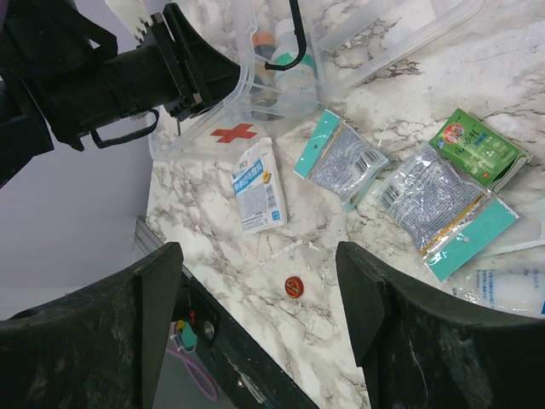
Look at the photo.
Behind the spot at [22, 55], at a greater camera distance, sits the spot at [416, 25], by 4.9 centimeters.
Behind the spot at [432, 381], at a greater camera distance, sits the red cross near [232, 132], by 32.6 centimeters.
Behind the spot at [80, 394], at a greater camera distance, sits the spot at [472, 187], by 18.2 centimeters.
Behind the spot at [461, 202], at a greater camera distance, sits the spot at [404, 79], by 4.6 centimeters.
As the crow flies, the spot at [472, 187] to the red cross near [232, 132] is 25.3 centimeters.
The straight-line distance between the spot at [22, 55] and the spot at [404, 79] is 31.1 centimeters.
